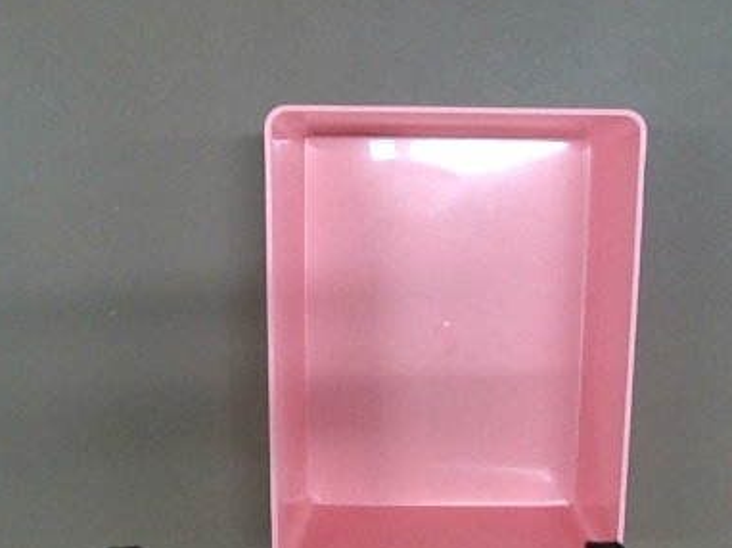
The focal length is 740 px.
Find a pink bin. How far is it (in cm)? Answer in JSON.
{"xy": [455, 246], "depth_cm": 57.1}
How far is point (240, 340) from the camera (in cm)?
58.2
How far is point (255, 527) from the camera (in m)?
0.607
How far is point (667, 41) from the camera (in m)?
0.545
